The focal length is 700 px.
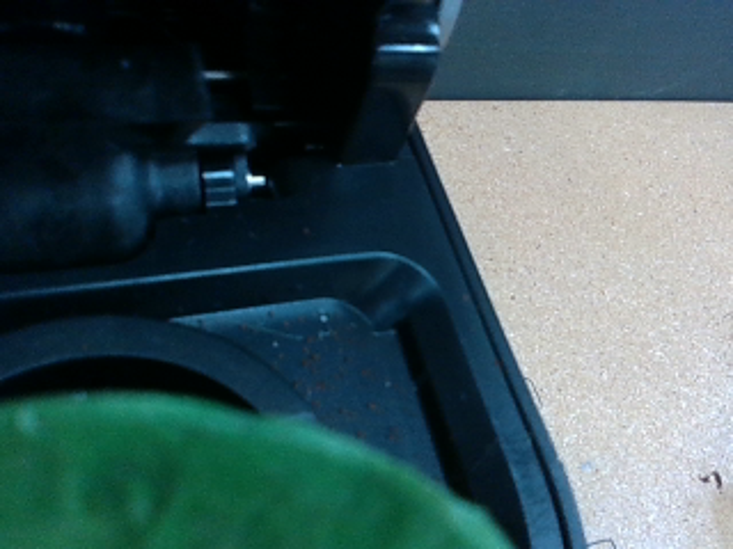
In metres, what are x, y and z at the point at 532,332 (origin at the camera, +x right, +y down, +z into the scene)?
(0.100, 0.038, 0.454)

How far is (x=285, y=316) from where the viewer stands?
108 mm

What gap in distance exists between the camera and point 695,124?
627 millimetres

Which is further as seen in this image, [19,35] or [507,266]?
[507,266]

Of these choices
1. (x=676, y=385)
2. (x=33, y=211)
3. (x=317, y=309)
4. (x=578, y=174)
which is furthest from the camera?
(x=578, y=174)

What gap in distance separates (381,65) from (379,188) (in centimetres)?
2.1

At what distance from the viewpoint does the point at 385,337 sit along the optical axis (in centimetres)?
11.1

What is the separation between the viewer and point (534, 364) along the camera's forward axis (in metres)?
0.442

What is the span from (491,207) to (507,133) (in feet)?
0.257

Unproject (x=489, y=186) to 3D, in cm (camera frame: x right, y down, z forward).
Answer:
(8.1, -6.4, 51.2)

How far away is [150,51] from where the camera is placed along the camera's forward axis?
0.242 feet

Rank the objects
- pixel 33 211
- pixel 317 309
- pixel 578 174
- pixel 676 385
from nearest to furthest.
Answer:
1. pixel 33 211
2. pixel 317 309
3. pixel 676 385
4. pixel 578 174

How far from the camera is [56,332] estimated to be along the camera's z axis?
8.7cm

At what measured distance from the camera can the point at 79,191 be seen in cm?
9.0

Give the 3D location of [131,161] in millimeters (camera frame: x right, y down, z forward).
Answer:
(-33, -15, 94)

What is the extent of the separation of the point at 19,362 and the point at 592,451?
1.279ft

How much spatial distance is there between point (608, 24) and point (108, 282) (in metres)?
0.493

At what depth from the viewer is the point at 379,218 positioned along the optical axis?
11.1 centimetres

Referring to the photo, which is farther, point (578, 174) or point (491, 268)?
point (578, 174)

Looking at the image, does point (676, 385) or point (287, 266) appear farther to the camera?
point (676, 385)

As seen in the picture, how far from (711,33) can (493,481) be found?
0.558 meters

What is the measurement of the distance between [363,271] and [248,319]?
0.062 feet

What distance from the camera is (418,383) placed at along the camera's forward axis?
10.7 centimetres
